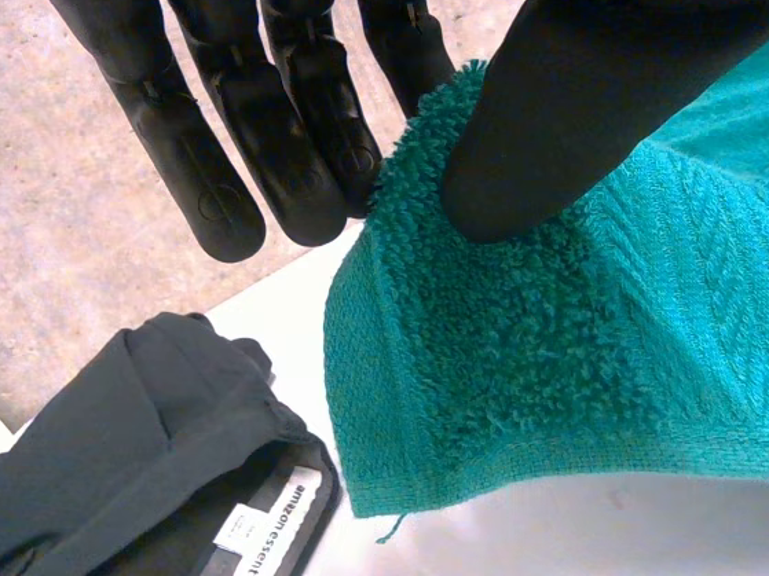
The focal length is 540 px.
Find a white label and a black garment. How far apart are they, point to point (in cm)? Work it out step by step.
White label: at (266, 549), depth: about 23.3 cm
Black garment: at (171, 432), depth: about 28.1 cm
Gap in the image plane: about 6.9 cm
Depth gap = 28.1 - 23.3 = 4.8 cm
Distance = sqrt(gap in the image plane^2 + depth gap^2) = sqrt(6.9^2 + 4.8^2) = 8.4 cm
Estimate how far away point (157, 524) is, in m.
0.239
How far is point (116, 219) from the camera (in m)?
0.606
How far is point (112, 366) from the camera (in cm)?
32.2
